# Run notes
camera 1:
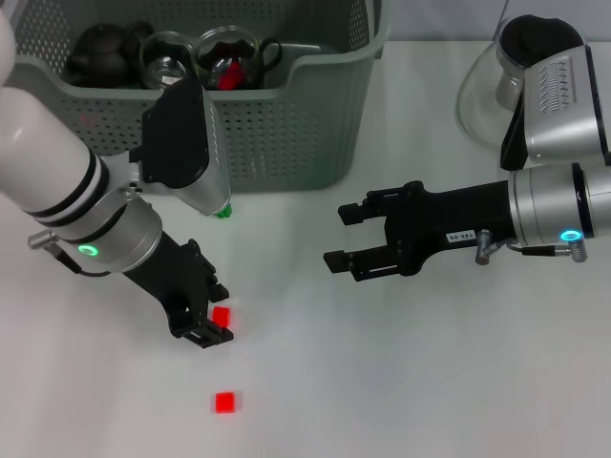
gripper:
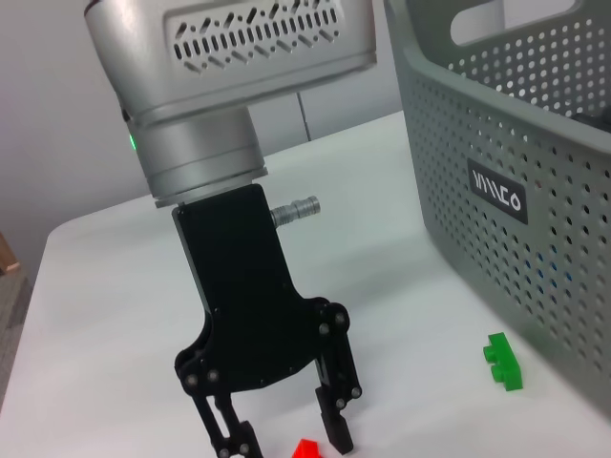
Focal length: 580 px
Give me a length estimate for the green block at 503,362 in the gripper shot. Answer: 0.034 m
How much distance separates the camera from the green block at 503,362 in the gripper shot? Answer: 0.323 m
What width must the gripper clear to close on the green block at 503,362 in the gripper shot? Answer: 0.015 m
